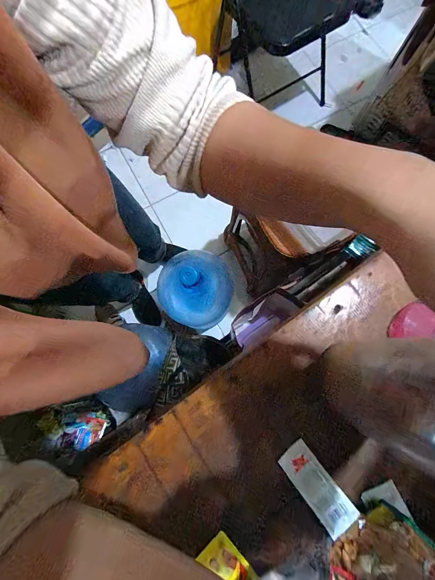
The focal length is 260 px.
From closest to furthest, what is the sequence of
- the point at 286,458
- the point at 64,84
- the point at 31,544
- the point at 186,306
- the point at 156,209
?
the point at 31,544 < the point at 64,84 < the point at 286,458 < the point at 186,306 < the point at 156,209

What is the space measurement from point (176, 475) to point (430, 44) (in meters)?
1.071

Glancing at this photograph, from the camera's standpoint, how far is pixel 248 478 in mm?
264

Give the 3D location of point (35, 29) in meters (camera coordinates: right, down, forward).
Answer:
(-0.099, -0.142, 0.140)

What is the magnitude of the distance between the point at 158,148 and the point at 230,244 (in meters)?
0.925

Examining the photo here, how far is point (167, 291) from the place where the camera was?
1.021 metres

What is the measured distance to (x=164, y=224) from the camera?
1340 mm

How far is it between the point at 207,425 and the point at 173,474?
58 mm

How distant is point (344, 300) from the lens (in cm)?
30.5

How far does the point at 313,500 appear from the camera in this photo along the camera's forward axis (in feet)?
0.821

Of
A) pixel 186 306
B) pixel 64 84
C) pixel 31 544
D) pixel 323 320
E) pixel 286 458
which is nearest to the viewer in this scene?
pixel 31 544

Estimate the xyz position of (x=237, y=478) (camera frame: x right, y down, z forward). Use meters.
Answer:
(0.021, 0.195, 0.266)

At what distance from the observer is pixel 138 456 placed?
0.272m

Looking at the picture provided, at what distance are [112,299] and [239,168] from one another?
100.8 cm

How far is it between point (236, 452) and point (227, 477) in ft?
0.083

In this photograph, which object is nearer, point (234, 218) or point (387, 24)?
point (234, 218)

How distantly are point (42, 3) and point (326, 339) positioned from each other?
339 mm

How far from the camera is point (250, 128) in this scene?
0.191 metres

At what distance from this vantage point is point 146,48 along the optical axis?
0.172m

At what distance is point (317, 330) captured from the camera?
0.299 metres

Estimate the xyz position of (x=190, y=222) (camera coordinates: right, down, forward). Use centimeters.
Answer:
(-14.0, -35.6, 134.5)

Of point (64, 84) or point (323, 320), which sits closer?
point (64, 84)
